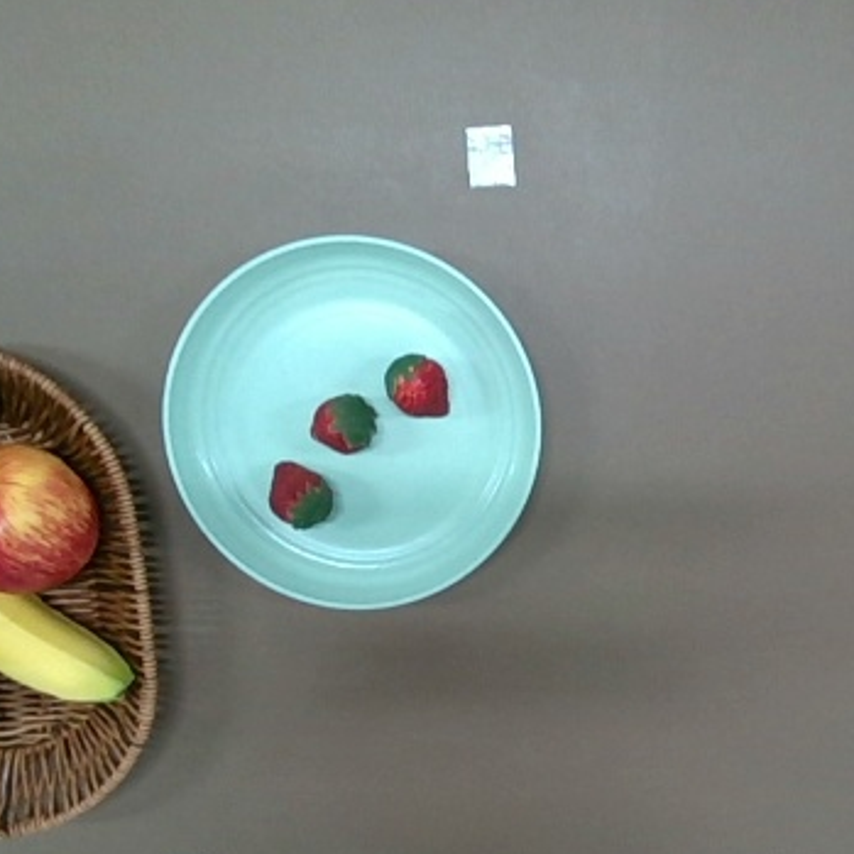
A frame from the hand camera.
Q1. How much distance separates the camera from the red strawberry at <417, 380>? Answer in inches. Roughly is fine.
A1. 19 in

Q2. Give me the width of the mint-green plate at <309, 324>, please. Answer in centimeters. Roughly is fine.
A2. 20 cm

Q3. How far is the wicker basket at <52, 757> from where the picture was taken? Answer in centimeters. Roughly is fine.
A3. 54 cm

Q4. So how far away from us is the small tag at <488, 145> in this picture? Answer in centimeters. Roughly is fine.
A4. 50 cm

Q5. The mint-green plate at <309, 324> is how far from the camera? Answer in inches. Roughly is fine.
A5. 20 in

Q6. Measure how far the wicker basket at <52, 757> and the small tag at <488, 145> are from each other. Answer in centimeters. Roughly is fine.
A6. 42 cm

